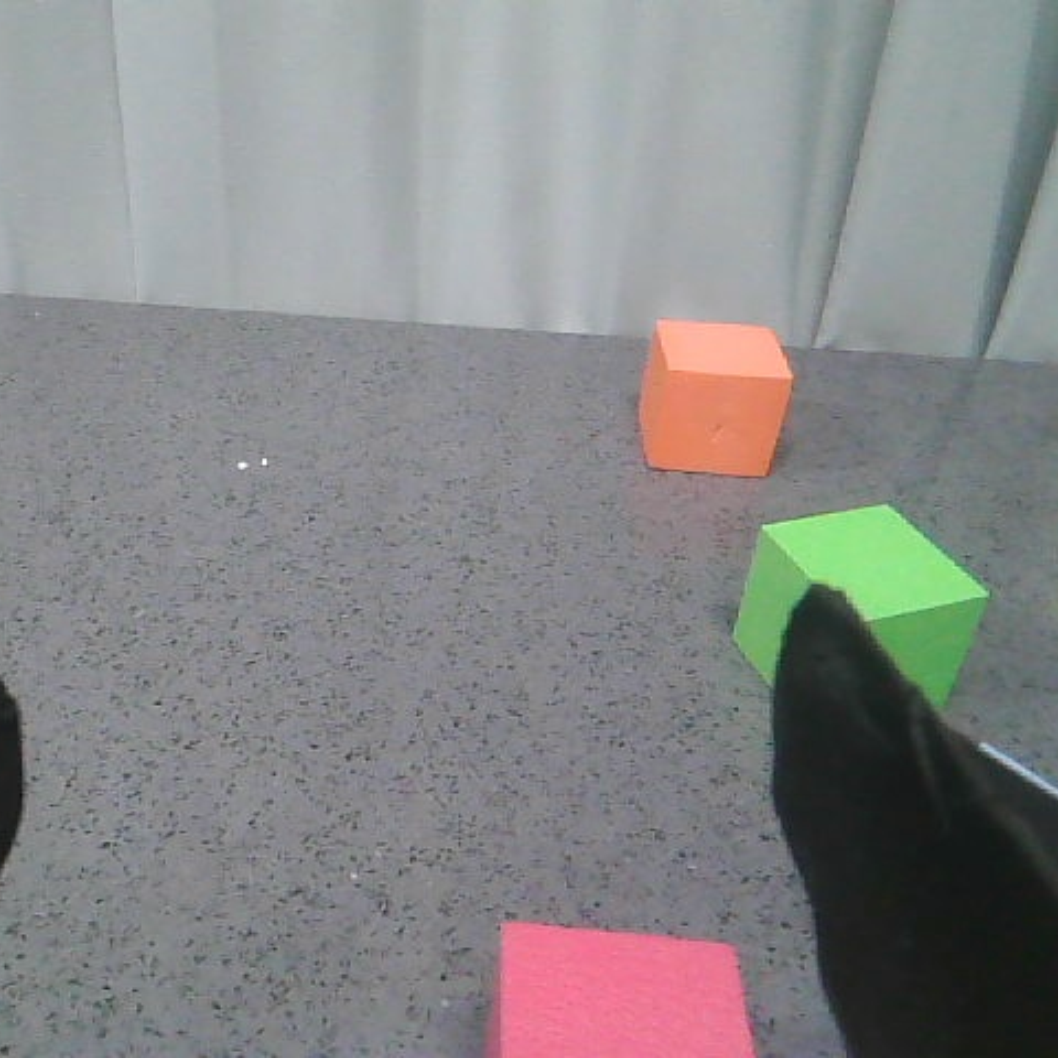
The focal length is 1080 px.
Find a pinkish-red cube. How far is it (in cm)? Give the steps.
Position in the image: (627, 992)
Opposite edges: (497, 989), (743, 989)
Span in pixels = 743 − 497 = 246 px
Actual span ≈ 6.1 cm
Distance from the camera = focal length × actual span / span in pixels = 1080 × 6.1 / 246 = 26.8 cm
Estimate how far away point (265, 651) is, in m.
0.45
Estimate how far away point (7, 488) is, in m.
0.54
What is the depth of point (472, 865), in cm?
36.7
